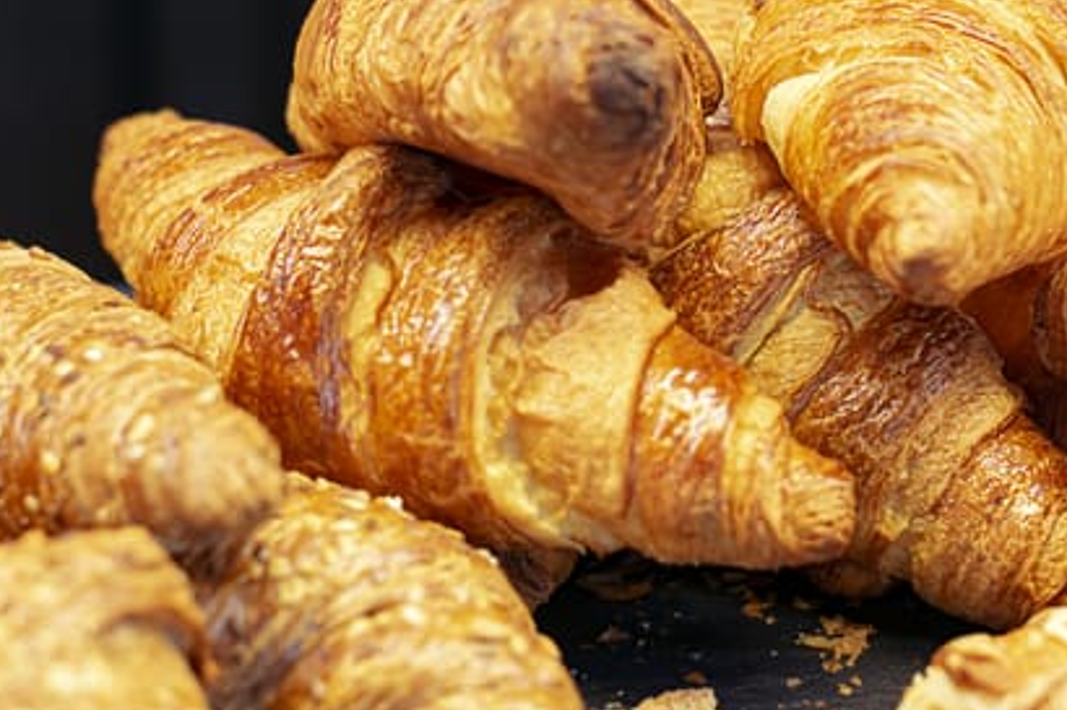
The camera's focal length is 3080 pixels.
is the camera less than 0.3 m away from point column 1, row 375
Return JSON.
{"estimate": false}
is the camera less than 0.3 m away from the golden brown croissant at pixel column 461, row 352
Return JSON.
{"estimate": false}
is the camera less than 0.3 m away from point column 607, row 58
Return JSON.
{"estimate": false}
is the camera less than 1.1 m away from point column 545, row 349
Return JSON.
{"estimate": true}
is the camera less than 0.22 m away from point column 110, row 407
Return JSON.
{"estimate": false}
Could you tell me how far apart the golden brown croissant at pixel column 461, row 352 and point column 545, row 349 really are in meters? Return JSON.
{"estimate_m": 0.015}
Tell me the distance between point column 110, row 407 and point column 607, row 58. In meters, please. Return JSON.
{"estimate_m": 0.098}
